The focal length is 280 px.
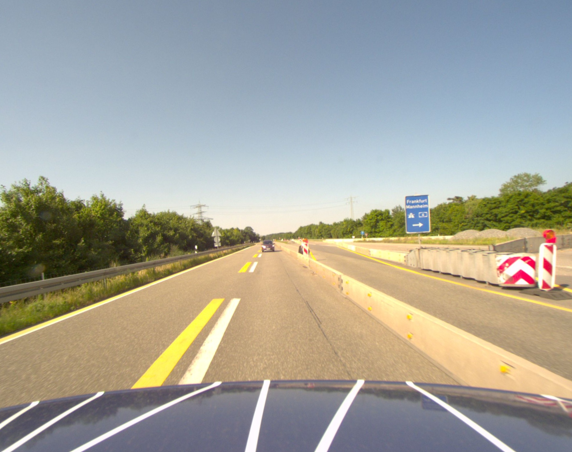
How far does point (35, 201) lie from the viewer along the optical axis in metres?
11.2

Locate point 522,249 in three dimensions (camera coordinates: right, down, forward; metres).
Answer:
(11.20, 1.17, 14.05)

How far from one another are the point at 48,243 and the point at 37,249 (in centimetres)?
48

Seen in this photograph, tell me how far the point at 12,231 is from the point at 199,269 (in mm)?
8614

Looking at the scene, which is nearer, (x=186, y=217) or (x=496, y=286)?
(x=496, y=286)

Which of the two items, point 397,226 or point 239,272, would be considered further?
point 397,226

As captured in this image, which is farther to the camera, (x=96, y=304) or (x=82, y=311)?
(x=96, y=304)

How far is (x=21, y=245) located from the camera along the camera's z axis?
10620mm

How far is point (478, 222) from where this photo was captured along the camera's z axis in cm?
5685

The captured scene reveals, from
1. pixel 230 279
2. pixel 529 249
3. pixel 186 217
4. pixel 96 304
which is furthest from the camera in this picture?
pixel 186 217

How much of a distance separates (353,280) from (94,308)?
27.7 feet

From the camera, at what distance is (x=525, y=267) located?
7.11 m

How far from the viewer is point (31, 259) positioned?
10905mm

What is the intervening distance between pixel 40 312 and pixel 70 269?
6825mm

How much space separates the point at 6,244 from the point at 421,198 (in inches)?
765

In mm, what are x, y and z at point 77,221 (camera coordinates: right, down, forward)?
(-11848, -223, 14916)

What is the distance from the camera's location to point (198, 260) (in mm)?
19030

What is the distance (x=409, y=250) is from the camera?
2353 centimetres

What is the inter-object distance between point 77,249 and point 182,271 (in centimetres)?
507

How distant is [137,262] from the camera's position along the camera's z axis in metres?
19.3

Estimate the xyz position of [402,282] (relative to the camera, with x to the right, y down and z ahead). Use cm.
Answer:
(392, 197, 966)

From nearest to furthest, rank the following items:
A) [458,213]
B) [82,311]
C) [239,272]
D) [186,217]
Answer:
[82,311], [239,272], [186,217], [458,213]

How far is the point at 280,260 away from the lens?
1993 cm
